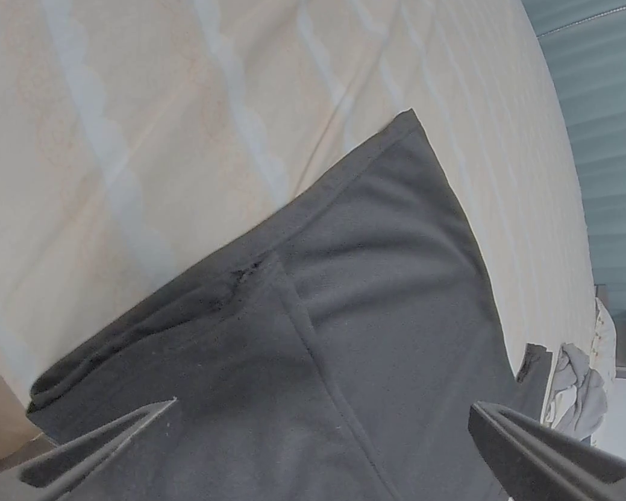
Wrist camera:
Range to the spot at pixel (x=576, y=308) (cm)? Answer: 77.1 cm
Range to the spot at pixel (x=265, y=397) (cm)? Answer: 14.9 cm
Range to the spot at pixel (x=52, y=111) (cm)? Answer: 10.5 cm
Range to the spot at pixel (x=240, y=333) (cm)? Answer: 14.2 cm
